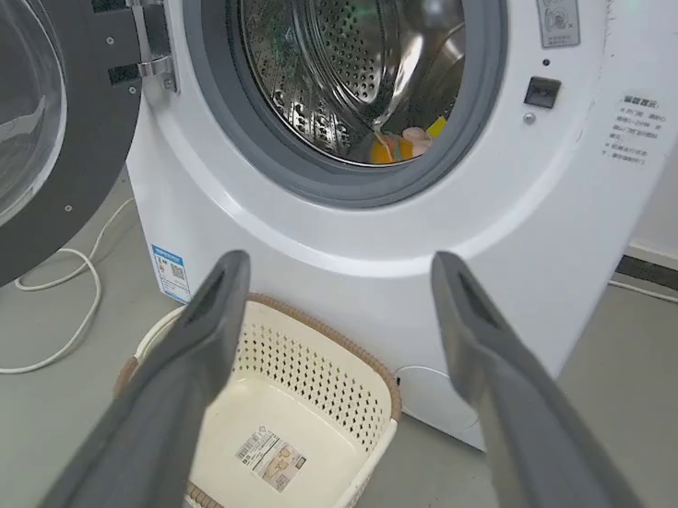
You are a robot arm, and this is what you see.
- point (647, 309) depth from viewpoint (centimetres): 85.9
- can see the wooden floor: NO
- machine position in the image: (569, 216)
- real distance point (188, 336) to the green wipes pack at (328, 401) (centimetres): no green wipes pack in this image
